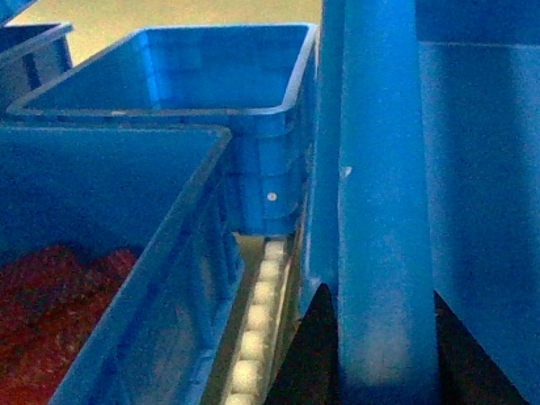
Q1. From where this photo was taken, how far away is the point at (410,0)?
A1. 11.4 cm

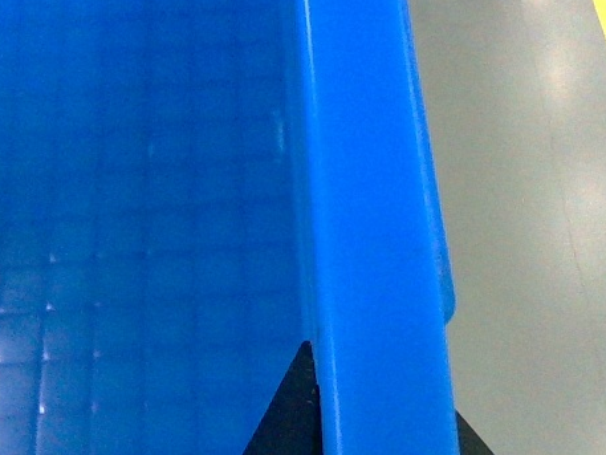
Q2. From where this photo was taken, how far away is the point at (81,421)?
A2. 21.8 cm

